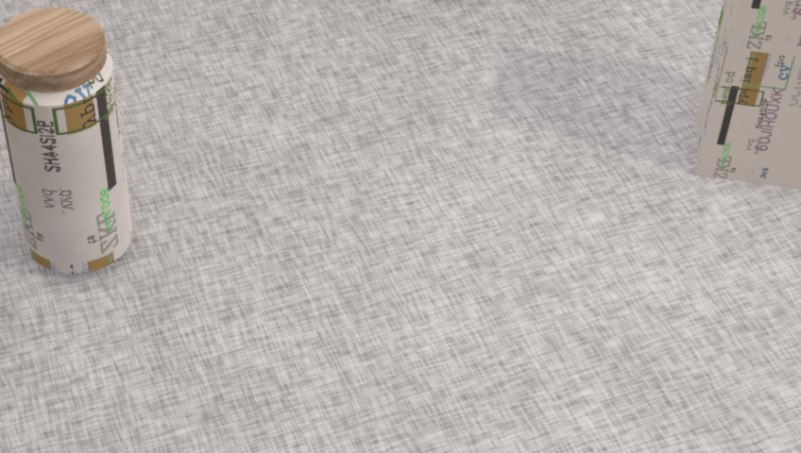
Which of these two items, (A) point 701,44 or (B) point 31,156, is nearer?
(B) point 31,156

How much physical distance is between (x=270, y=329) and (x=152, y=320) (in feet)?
0.220

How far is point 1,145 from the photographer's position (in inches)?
37.71

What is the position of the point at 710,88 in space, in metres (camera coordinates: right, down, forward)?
(0.194, -0.087, 0.951)

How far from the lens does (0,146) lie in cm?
95.7

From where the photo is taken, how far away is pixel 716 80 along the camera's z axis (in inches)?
36.50

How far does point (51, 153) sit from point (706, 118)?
0.406 m

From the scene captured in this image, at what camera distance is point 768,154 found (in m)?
0.944

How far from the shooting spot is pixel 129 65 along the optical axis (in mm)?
1019

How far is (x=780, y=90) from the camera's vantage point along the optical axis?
90.8 cm

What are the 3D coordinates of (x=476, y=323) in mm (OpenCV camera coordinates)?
(43, 55, 868)

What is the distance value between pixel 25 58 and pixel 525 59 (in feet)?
1.253

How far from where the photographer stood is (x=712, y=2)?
109.8 centimetres

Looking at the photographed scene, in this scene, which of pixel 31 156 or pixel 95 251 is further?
pixel 95 251

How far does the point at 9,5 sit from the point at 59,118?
0.987 ft

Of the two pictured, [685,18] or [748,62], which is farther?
[685,18]

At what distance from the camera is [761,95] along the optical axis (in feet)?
2.996
